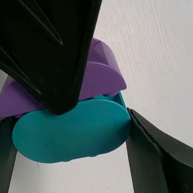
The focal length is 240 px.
(1) For this image, determine the depth of the purple brick near <99, 69>. I need it in cm. Round it.
Solution: 11 cm
(2) Which is further off, the spot at <28, 98> or the spot at <5, 16>?
Solution: the spot at <28, 98>
(3) Range to the spot at <9, 94>? I need it in cm. Round it.
Solution: 11 cm
(4) How far away does the spot at <171, 152> sit from the point where this was shot? I need it in cm. Round it.
Solution: 9 cm
(5) Range to the spot at <86, 49>? I need it in cm. Round it.
Solution: 9 cm
(6) distance the purple brick near <99, 69> and the spot at <9, 94>
I need it in cm. Round it.
Solution: 4 cm
(7) At what distance from the camera does the spot at <166, 136> appear? I need it in cm. Round it.
Solution: 10 cm
(8) How much distance separates the camera from the spot at <36, 77>? I need it in cm. Round it.
Solution: 9 cm
